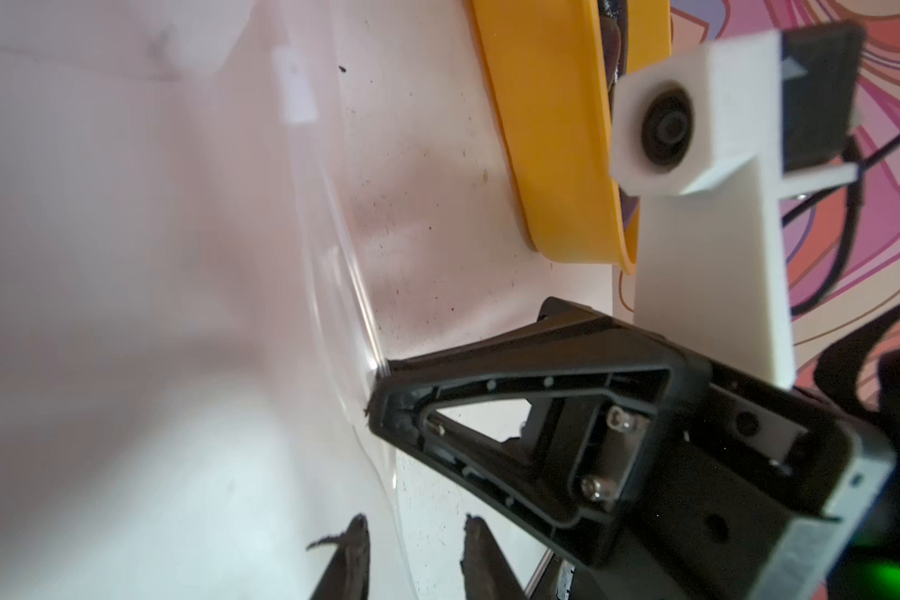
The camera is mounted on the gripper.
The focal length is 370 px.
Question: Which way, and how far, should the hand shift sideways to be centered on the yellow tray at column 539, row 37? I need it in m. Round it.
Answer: right 0.07

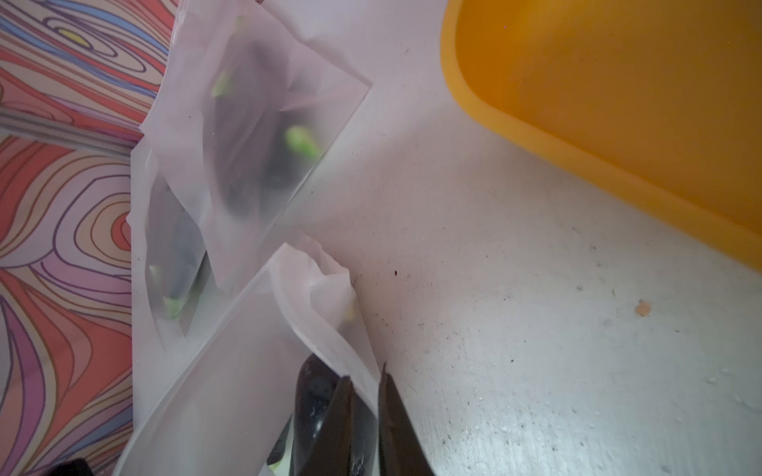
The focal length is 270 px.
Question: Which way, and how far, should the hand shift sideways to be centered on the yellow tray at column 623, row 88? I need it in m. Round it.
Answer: right 0.14

